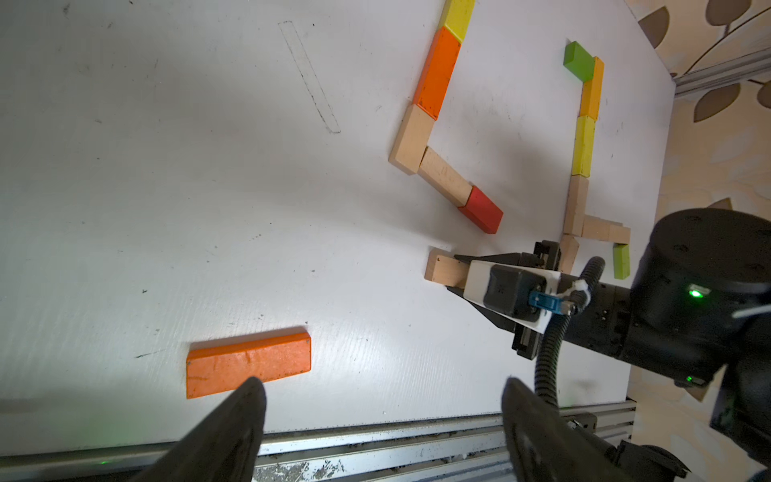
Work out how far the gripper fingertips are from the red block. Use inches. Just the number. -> 10.4
